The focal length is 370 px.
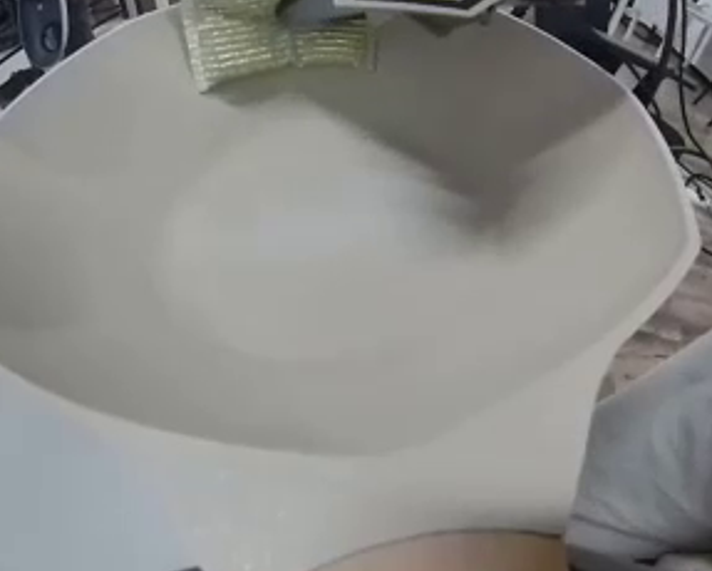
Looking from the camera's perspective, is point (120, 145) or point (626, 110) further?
point (120, 145)

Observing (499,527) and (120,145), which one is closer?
(499,527)

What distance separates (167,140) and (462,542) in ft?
0.854

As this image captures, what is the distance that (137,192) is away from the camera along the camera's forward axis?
0.209 m

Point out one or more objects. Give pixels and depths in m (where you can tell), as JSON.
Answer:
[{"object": "pan", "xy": [301, 264], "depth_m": 0.207}, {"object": "scrubber", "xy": [246, 18]}]

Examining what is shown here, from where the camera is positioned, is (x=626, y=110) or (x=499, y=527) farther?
(x=626, y=110)

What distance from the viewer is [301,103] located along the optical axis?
259 millimetres

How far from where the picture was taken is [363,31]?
24.4cm

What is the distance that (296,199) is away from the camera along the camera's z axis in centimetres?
23.5

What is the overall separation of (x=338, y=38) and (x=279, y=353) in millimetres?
217

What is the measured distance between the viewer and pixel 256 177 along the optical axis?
0.795 ft

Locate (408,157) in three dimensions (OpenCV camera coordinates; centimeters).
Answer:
(3.3, -8.6, 24.9)

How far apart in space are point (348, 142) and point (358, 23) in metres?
0.084

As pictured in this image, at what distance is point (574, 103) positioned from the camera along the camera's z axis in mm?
173

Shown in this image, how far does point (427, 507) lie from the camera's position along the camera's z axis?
0.074m

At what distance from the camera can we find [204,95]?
9.47 inches

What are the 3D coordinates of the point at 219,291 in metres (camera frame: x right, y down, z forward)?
(-0.072, 0.002, 0.196)

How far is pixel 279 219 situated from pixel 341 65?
0.121 m
